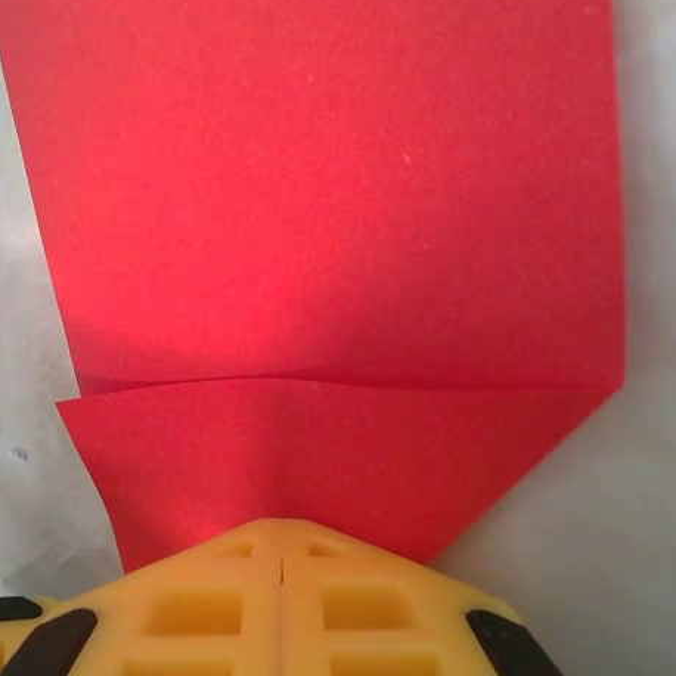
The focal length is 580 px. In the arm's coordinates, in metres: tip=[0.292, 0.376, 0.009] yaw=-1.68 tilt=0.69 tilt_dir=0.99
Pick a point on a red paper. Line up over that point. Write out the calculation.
Red paper: at (332, 180)
Spot straight below the gripper: (287, 546)
Gap right in the picture ≈ 0.009 m
Gap up in the picture ≈ 0.056 m
Picture right, in the arm's axes = (cos(yaw), sin(yaw)) = (cos(-1.68), sin(-1.68)) = (-0.109, -0.994)
Picture up, in the arm's axes = (-sin(yaw), cos(yaw)) = (0.994, -0.109)
Move = gap right · picture right + gap up · picture up = 0.009 · (-0.109, -0.994) + 0.056 · (0.994, -0.109) = (0.055, -0.015) m
Goal = tip + move = (0.292, 0.376) + (0.055, -0.015) = (0.347, 0.361) m
Distance to move = √(0.055² + (-0.015)²) = 0.057 m
Lined up before moving (within 0.02 m)? 0.057 ≥ 0.02, so no
